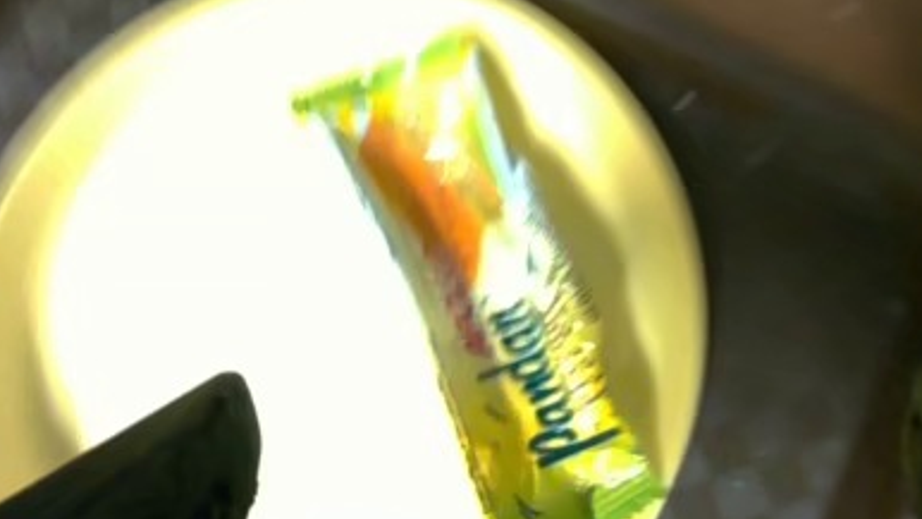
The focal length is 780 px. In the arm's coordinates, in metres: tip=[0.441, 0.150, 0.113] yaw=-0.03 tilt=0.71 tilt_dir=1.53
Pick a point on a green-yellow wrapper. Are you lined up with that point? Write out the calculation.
Green-yellow wrapper: pixel (564, 479)
Where the gripper would land if lowered straight down: (563, 410)
Error right in the image ≈ 0.000 m
Error up in the image ≈ -0.015 m
Image right, in the arm's axes = (cos(yaw), sin(yaw)) = (cos(-0.03), sin(-0.03)) = (1.000, -0.030)
Image up, in the arm's axes = (-sin(yaw), cos(yaw)) = (0.030, 1.000)
Move = error right × image right + error up × image up = 0.000 × (1.000, -0.030) + (-0.015) × (0.030, 1.000) = (0.000, -0.015) m
Goal = tip + move = (0.441, 0.150) + (0.000, -0.015) = (0.441, 0.135) m
Distance to move = √(0.000² + (-0.015)²) = 0.015 m
Lined up (within 0.02 m)? 0.015 < 0.02, so yes
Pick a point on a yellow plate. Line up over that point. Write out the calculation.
Yellow plate: pixel (134, 137)
Where the gripper would land if lowered straight down: (563, 410)
Error right in the image ≈ -0.119 m
Error up in the image ≈ 0.070 m
Image right, in the arm's axes = (cos(yaw), sin(yaw)) = (cos(-0.03), sin(-0.03)) = (1.000, -0.030)
Image up, in the arm's axes = (-sin(yaw), cos(yaw)) = (0.030, 1.000)
Move = error right × image right + error up × image up = -0.119 × (1.000, -0.030) + 0.070 × (0.030, 1.000) = (-0.117, 0.074) m
Goal = tip + move = (0.441, 0.150) + (-0.117, 0.074) = (0.324, 0.224) m
Distance to move = √((-0.117)² + 0.074²) = 0.138 m
Lined up before the move (within 0.02 m)? 0.138 ≥ 0.02, so no
